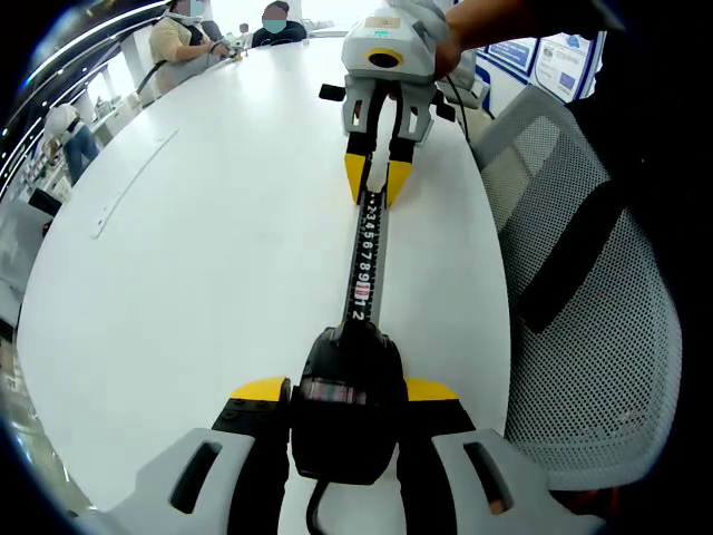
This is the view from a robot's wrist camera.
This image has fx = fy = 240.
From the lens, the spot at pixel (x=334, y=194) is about 243 millimeters away.
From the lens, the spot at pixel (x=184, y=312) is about 179 millimeters away.
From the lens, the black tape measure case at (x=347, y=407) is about 74 millimeters away.
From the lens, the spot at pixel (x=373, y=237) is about 210 millimeters away.
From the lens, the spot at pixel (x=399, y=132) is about 187 millimeters away.
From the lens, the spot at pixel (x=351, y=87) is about 177 millimeters away.
